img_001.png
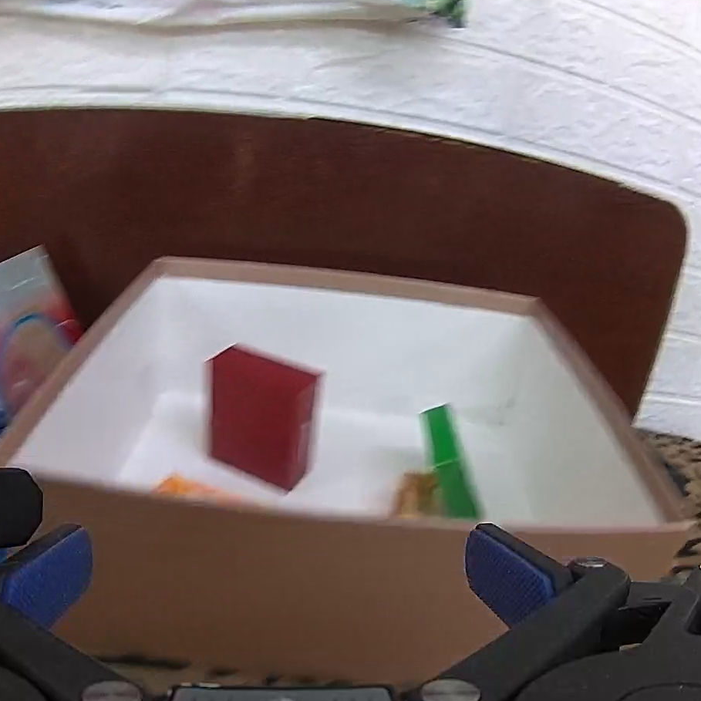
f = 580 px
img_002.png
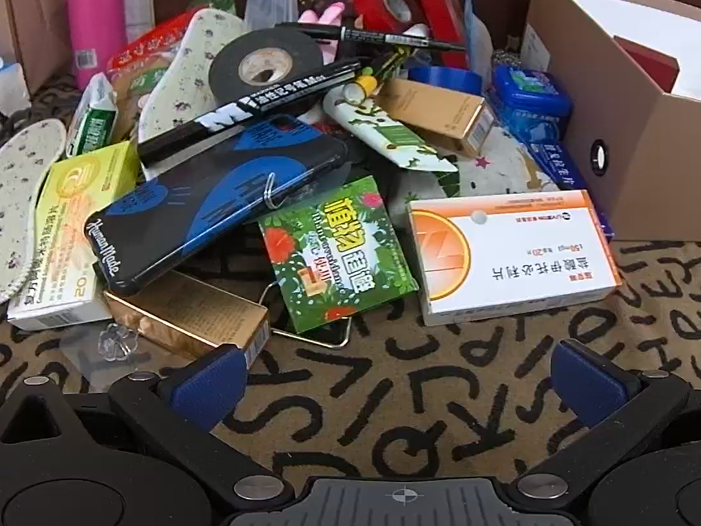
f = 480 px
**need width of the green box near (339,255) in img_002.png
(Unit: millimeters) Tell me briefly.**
The breadth of the green box near (339,255) in img_002.png is about 61 millimetres.

